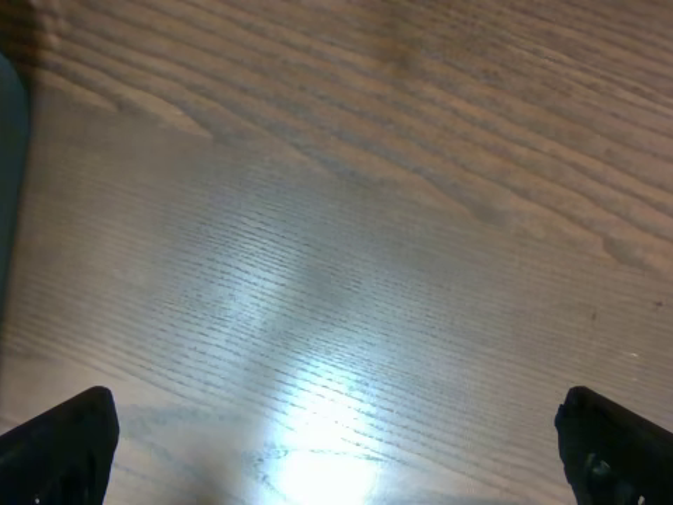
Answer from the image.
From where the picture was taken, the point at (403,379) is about 30.6 cm away.
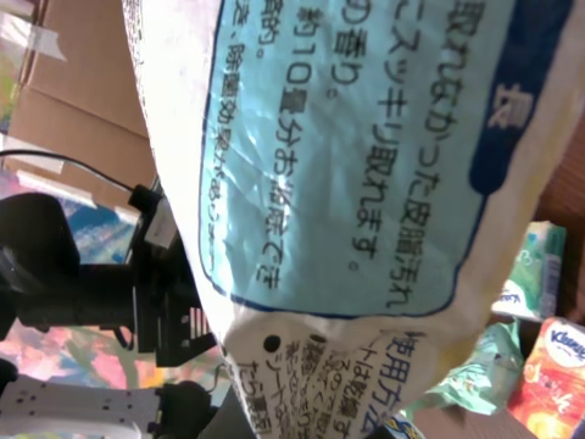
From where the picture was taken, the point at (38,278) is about 30.5 cm away.
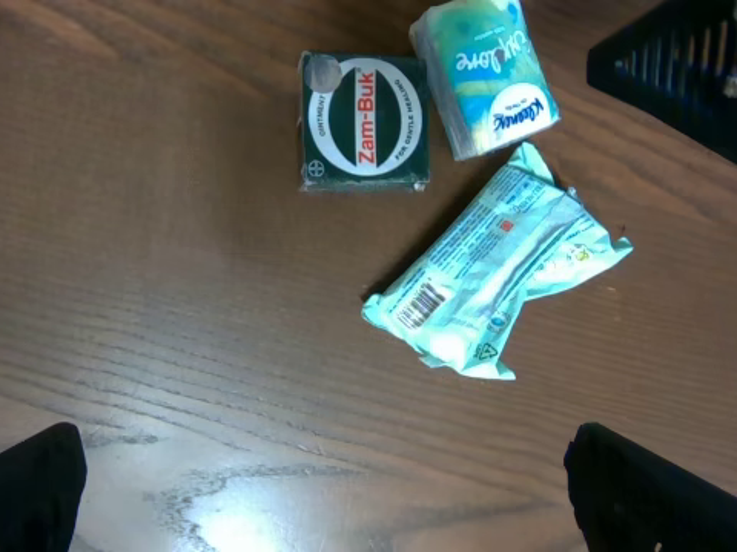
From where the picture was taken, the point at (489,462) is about 28.6 cm away.
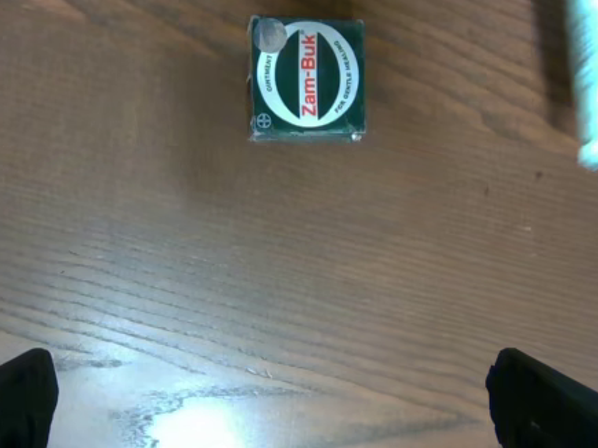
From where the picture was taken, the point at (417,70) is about 27.6 cm away.
